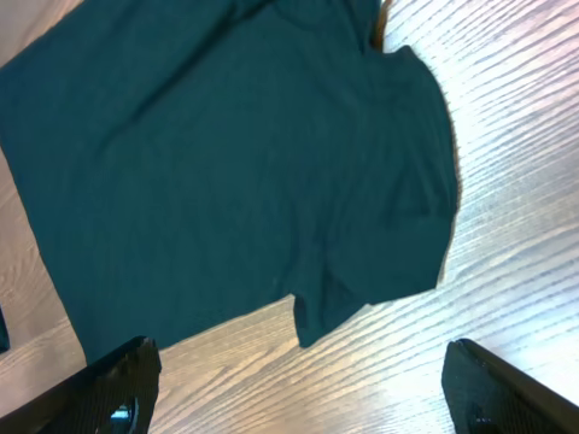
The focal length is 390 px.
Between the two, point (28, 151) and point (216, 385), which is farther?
point (28, 151)

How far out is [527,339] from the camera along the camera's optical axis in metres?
0.337

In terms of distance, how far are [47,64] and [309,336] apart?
0.508 metres

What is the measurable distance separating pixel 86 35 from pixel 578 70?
1.784 feet

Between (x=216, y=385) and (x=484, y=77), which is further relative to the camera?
(x=216, y=385)

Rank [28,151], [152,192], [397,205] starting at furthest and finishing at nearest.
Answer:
[28,151]
[152,192]
[397,205]

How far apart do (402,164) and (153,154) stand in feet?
0.990

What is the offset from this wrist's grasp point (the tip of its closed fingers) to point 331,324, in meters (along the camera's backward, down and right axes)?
(-0.323, 0.081, 0.042)

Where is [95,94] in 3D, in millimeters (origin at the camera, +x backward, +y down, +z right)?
(-516, -161, -253)

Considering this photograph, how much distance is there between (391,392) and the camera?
0.400m

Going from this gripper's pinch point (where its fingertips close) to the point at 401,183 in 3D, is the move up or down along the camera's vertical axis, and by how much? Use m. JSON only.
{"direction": "up", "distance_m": 0.066}

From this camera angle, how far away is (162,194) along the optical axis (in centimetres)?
49.1

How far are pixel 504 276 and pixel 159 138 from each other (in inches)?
15.91

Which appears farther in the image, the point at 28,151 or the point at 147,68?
the point at 28,151

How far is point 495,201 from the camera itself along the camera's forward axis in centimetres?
33.3

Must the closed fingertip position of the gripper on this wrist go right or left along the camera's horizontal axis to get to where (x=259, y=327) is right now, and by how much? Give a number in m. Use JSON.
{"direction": "left", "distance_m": 0.037}

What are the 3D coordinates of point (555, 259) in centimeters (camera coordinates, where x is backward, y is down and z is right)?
(-32.0, 3.6, 22.3)

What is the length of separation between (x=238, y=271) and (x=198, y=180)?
11.7 cm

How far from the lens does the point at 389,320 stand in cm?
39.0

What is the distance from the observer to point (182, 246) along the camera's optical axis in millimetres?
488

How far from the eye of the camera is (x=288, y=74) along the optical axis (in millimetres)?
398

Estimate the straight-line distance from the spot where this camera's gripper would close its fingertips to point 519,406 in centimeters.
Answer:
4.8

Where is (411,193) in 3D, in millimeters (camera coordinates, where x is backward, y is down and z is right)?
(-362, -22, 114)

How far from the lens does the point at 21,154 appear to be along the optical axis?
1.977ft

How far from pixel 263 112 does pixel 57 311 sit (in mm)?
471

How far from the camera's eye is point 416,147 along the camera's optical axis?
354mm

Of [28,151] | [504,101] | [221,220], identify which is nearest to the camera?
[504,101]
